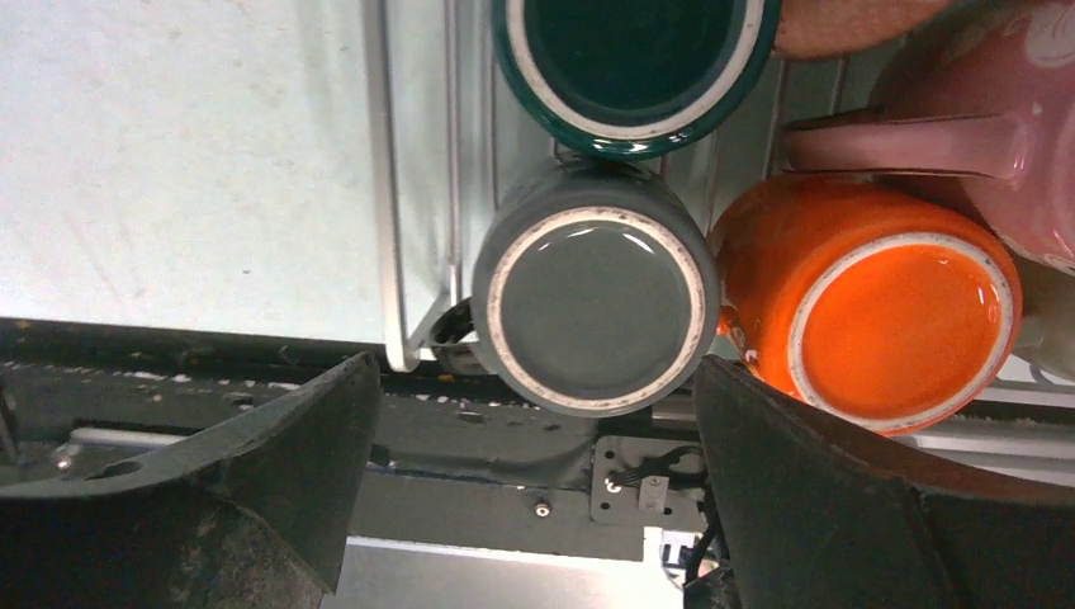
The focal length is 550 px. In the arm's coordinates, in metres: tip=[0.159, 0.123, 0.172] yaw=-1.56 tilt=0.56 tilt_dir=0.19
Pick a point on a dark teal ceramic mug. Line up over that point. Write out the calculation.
Dark teal ceramic mug: at (629, 70)
Going straight down, the gripper lands at: (548, 322)
Gap right in the picture ≈ 0.023 m
Gap up in the picture ≈ 0.077 m
Picture right, in the arm's axes = (cos(yaw), sin(yaw)) = (cos(-1.56), sin(-1.56)) = (0.011, -1.000)
Picture up, in the arm's axes = (-sin(yaw), cos(yaw)) = (1.000, 0.011)
Move = gap right × picture right + gap up × picture up = 0.023 × (0.011, -1.000) + 0.077 × (1.000, 0.011) = (0.077, -0.022) m
Target = tip + move = (0.159, 0.123) + (0.077, -0.022) = (0.236, 0.101) m
Distance to move = √(0.077² + (-0.022)²) = 0.080 m
Lined up to begin with (within 0.02 m)? 0.080 ≥ 0.02, so no
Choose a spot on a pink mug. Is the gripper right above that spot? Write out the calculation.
Pink mug: at (965, 127)
Going straight down, the gripper lands at: (548, 322)
Gap right in the picture ≈ 0.116 m
Gap up in the picture ≈ 0.062 m
Picture right, in the arm's axes = (cos(yaw), sin(yaw)) = (cos(-1.56), sin(-1.56)) = (0.011, -1.000)
Picture up, in the arm's axes = (-sin(yaw), cos(yaw)) = (1.000, 0.011)
Move = gap right × picture right + gap up × picture up = 0.116 × (0.011, -1.000) + 0.062 × (1.000, 0.011) = (0.063, -0.115) m
Target = tip + move = (0.159, 0.123) + (0.063, -0.115) = (0.222, 0.008) m
Distance to move = √(0.063² + (-0.115)²) = 0.131 m
Lined up (within 0.02 m)? 0.131 ≥ 0.02, so no
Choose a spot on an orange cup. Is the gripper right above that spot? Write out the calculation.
Orange cup: at (871, 311)
Going straight down, the gripper lands at: (548, 322)
Gap right in the picture ≈ 0.103 m
Gap up in the picture ≈ 0.006 m
Picture right, in the arm's axes = (cos(yaw), sin(yaw)) = (cos(-1.56), sin(-1.56)) = (0.011, -1.000)
Picture up, in the arm's axes = (-sin(yaw), cos(yaw)) = (1.000, 0.011)
Move = gap right × picture right + gap up × picture up = 0.103 × (0.011, -1.000) + 0.006 × (1.000, 0.011) = (0.007, -0.103) m
Target = tip + move = (0.159, 0.123) + (0.007, -0.103) = (0.166, 0.020) m
Distance to move = √(0.007² + (-0.103)²) = 0.103 m
Lined up (within 0.02 m)? 0.103 ≥ 0.02, so no
